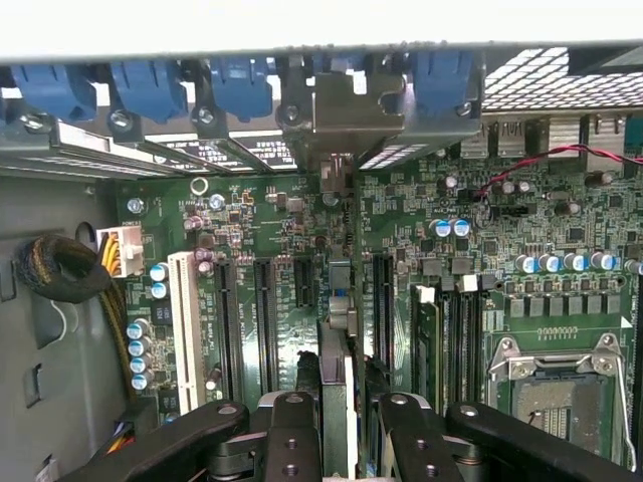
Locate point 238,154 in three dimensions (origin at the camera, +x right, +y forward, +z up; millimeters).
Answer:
(-27, 130, 30)

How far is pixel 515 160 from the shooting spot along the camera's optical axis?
200 millimetres

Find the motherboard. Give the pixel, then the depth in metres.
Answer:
(502, 231), 0.207 metres

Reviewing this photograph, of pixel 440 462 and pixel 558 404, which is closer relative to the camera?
pixel 440 462

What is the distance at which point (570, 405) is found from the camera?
0.22 metres

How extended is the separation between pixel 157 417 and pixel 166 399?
0.42 inches

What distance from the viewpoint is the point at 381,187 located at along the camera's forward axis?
204 millimetres

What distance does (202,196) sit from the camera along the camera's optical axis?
0.20 meters

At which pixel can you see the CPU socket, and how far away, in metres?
(558,386), 0.214 metres

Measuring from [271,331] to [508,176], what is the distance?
14.7cm

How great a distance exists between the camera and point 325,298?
209 mm

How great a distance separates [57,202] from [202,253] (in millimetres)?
65

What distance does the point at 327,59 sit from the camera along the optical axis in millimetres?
85

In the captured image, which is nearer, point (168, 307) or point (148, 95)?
point (148, 95)

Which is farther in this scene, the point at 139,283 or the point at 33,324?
the point at 139,283

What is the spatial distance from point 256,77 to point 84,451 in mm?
188

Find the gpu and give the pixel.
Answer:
(341,325)

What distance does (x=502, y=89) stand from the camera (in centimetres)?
13.2

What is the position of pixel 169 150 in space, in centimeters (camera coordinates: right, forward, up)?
(-4.5, 11.6, 2.8)

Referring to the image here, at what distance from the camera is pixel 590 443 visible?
0.717ft
